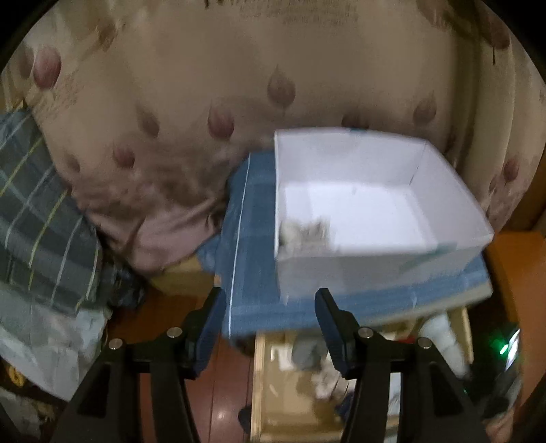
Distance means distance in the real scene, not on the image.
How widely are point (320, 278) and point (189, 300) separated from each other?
68.0cm

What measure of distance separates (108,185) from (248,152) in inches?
16.01

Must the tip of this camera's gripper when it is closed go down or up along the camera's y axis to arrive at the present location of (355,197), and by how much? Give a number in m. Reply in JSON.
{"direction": "up", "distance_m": 0.104}

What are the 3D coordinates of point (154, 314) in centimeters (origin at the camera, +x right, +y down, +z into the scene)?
(-46.8, 32.0, 71.2)

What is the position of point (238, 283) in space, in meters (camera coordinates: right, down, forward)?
(-0.044, 0.067, 0.282)

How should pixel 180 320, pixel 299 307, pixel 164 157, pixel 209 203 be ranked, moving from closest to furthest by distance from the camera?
pixel 299 307 < pixel 164 157 < pixel 209 203 < pixel 180 320

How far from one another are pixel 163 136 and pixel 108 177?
8.90 inches

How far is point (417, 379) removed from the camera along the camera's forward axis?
0.046m

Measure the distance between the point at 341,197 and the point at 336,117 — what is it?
0.166 meters

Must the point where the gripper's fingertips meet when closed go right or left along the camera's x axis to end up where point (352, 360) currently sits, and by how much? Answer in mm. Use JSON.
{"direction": "right", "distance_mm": 31}

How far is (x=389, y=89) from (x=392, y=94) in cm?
1.5

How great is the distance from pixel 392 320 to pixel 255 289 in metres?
0.193

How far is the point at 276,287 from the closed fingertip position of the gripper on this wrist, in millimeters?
146

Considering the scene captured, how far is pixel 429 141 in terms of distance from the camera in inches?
13.83

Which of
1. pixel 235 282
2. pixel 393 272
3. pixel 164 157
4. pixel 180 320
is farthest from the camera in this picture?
pixel 180 320

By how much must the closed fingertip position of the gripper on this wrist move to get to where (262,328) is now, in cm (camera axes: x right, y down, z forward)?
(-0.9, 7.9, 10.8)

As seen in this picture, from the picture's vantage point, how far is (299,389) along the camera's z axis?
29.3cm

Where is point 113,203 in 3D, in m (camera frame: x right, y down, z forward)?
(-0.471, -0.094, 0.499)

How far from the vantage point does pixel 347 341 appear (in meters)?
0.071

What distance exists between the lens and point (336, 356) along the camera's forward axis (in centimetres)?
7.3

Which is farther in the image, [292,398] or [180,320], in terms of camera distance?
[180,320]

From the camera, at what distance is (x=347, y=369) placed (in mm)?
63

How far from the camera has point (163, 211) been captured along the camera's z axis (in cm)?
59.2

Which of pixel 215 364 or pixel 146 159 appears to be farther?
pixel 215 364

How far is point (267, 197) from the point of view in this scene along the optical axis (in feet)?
1.229

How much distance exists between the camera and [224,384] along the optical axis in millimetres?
550

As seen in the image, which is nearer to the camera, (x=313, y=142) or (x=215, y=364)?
(x=313, y=142)
